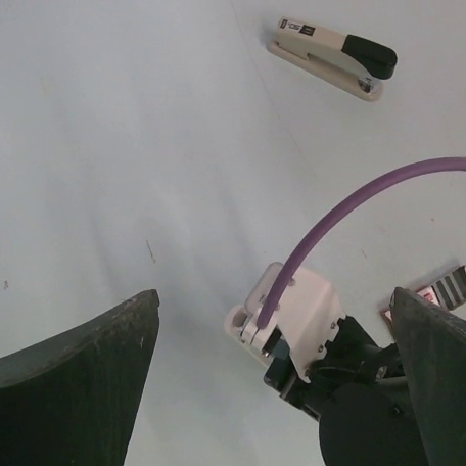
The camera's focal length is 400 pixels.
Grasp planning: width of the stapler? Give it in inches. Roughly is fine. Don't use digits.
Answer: Two inches.
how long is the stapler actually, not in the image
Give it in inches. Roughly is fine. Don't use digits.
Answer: Six inches.
